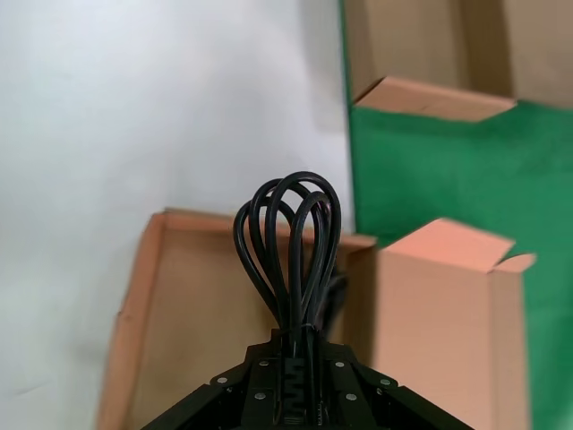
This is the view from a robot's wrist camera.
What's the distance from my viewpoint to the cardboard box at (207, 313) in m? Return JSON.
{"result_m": 0.299}
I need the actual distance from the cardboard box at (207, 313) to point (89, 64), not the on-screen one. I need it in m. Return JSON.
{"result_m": 0.241}
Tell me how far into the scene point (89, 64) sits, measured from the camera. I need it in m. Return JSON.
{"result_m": 0.305}
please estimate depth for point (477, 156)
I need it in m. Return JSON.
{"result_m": 0.427}
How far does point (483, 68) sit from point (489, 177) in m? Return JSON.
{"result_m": 0.132}
